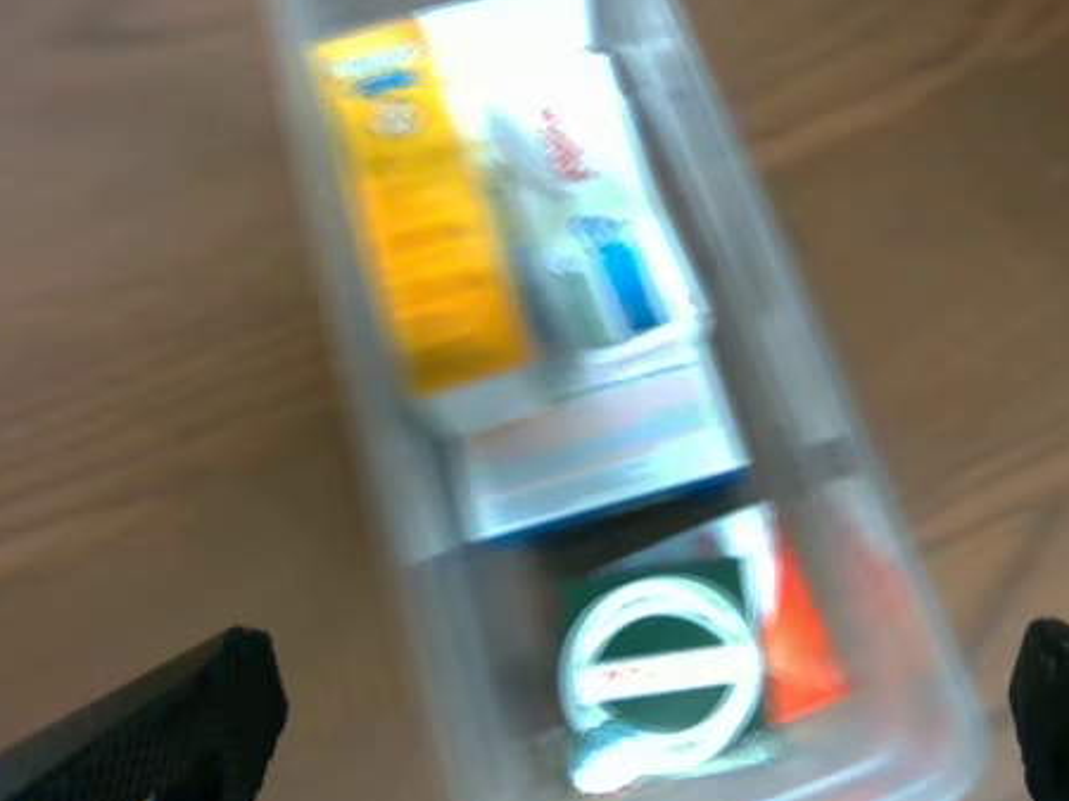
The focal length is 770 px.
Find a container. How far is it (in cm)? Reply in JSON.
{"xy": [877, 757], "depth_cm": 28.0}
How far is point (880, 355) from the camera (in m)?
0.329
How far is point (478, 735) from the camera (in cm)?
28.1
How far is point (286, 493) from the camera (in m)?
0.308
